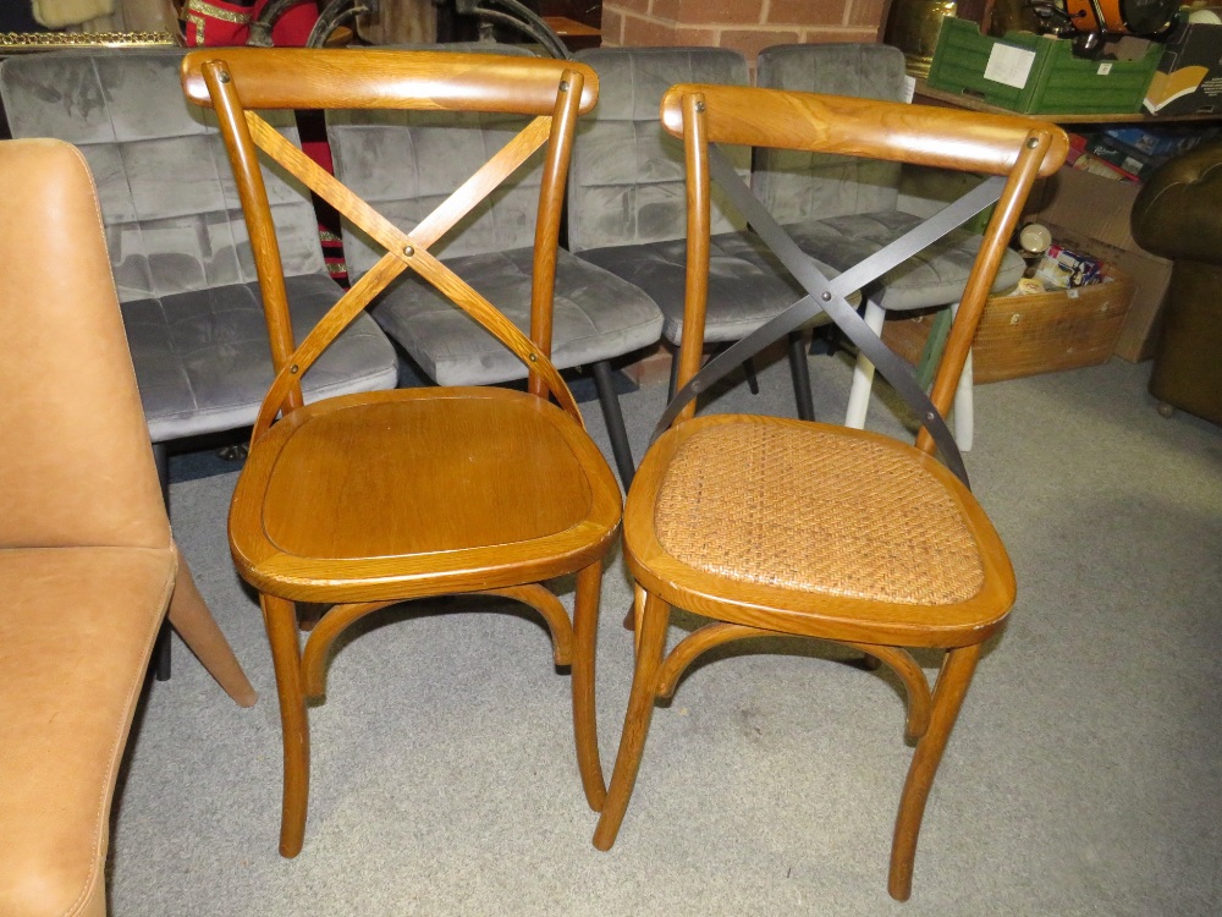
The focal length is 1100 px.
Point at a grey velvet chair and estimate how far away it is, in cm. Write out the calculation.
Position in the image: (480, 254)
Opposite edges: (348, 111), (631, 482)
Span in pixels = √((631 − 348)² + (482 − 111)²) = 467 px
Physical span ≈ 68.9 cm
Distance from the camera = focal length × physical span / span in pixels = 1100 × 68.9 / 467 = 162.3 cm
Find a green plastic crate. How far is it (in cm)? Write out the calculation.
Position in the image: (1040, 77)
Opposite edges: (935, 58), (1145, 89)
Span in pixels = √((1145 − 935)² + (89 − 58)²) = 212 px
Physical span ≈ 39.7 cm
Distance from the camera = focal length × physical span / span in pixels = 1100 × 39.7 / 212 = 206.0 cm
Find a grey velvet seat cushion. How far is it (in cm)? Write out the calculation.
Position in the image: (512, 297)
Opposite edges: (378, 322), (656, 309)
Span in pixels = √((656 − 378)² + (322 − 309)²) = 278 px
Physical span ≈ 40.0 cm
Distance from the camera = focal length × physical span / span in pixels = 1100 × 40.0 / 278 = 158.3 cm
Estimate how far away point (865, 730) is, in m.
1.488
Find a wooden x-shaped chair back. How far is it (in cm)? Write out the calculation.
Position in the image: (413, 246)
Opposite edges: (190, 99), (556, 231)
Span in pixels = √((556 − 190)² + (231 − 99)²) = 389 px
Physical span ≈ 45.3 cm
Distance from the camera = focal length × physical span / span in pixels = 1100 × 45.3 / 389 = 128.1 cm
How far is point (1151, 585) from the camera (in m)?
1.767
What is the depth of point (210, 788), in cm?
135.9
